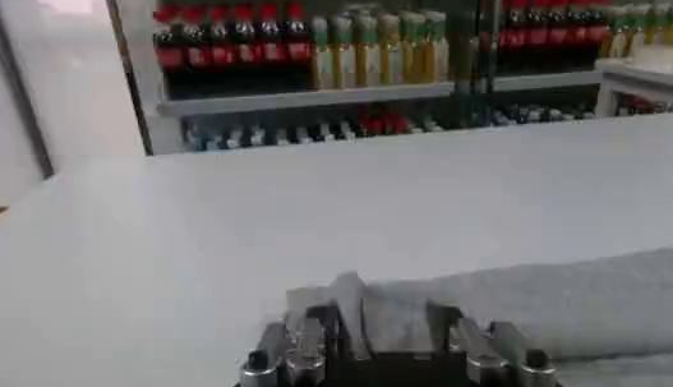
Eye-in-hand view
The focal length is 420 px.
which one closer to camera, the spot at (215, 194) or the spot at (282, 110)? The spot at (215, 194) sits closer.
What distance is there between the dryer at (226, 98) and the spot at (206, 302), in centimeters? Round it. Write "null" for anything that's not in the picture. null
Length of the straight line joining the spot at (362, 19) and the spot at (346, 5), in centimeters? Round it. ~29 cm
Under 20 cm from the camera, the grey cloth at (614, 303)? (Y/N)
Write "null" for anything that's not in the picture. N
